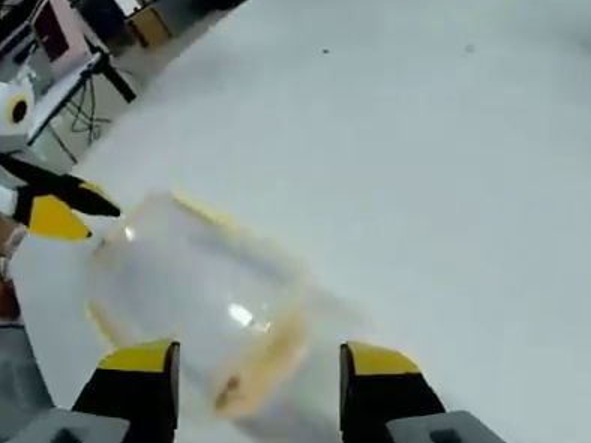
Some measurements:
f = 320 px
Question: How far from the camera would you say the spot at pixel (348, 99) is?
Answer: 336 millimetres

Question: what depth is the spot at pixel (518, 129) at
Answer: 229 millimetres

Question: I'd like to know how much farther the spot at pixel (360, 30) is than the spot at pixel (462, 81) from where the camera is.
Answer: 143 millimetres

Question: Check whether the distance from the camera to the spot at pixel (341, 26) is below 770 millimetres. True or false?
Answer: true

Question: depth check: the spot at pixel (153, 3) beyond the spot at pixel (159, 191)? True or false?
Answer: true

